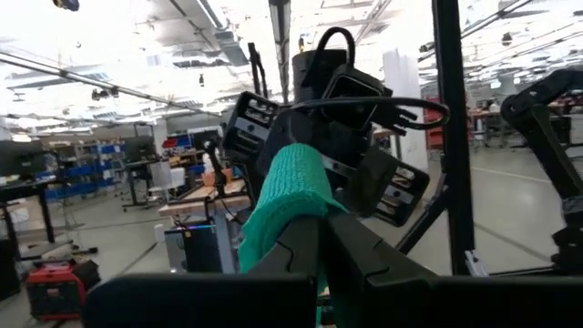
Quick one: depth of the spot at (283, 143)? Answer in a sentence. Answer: The camera sees the spot at (283, 143) at a depth of 23.8 cm.
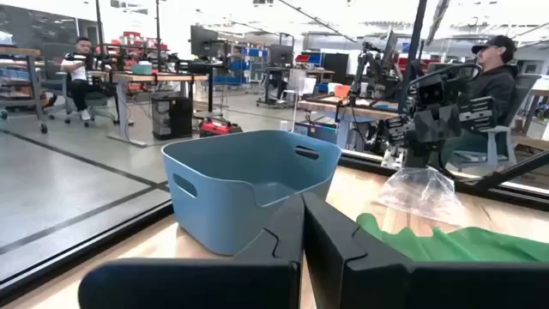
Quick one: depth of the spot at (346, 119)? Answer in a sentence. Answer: The camera sees the spot at (346, 119) at a depth of 218.3 cm.
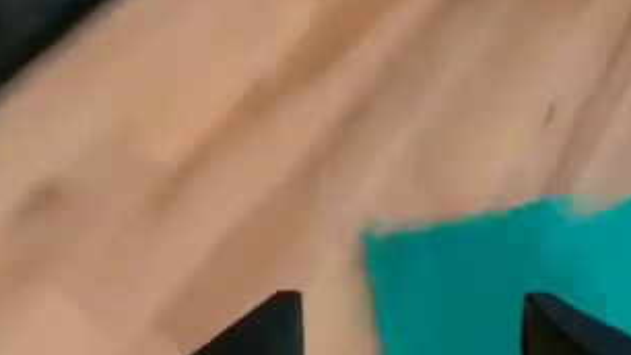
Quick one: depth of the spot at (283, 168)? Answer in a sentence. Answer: The camera sees the spot at (283, 168) at a depth of 34.7 cm.
